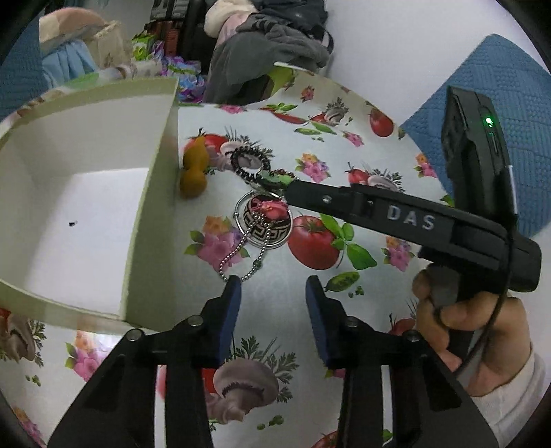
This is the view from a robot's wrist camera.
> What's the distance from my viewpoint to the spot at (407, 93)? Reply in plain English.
The camera is 40.4cm from the spot at (407, 93).
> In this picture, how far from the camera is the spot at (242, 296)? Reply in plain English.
Maybe 17.5cm.
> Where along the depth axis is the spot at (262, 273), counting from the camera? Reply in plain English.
I'd estimate 19.2cm.
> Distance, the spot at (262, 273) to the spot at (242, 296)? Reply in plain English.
Roughly 2.9cm.
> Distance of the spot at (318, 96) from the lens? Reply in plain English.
It's roughly 49.0cm from the lens.
